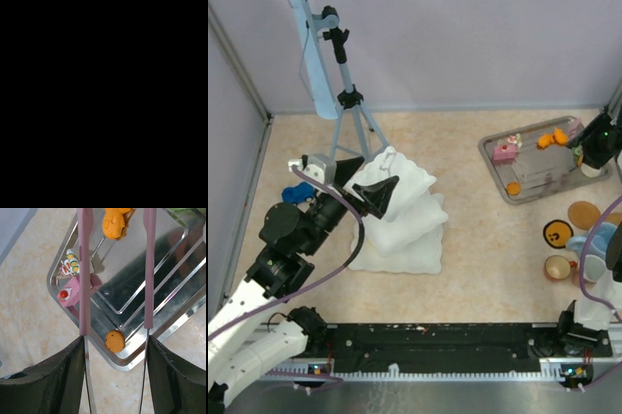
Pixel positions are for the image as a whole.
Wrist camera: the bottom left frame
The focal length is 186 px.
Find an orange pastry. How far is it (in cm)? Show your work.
Pixel: (113, 225)
Opposite edges: (103, 220), (125, 224)
Apparent size = √((125 − 103)² + (224 − 220)²) = 22 px
True size ≈ 3.5 cm
Distance from the camera = focal length × true size / apparent size = 186 × 3.5 / 22 = 29.6 cm
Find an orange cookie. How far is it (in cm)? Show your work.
Pixel: (115, 341)
Opposite edges: (112, 330), (117, 352)
Apparent size = √((117 − 112)² + (352 − 330)²) = 23 px
True size ≈ 4.3 cm
Distance from the camera = focal length × true size / apparent size = 186 × 4.3 / 23 = 34.8 cm
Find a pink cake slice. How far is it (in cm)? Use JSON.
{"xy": [73, 291], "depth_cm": 33.3}
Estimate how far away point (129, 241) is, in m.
0.295
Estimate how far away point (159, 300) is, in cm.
29.4
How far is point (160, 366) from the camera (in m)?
0.100
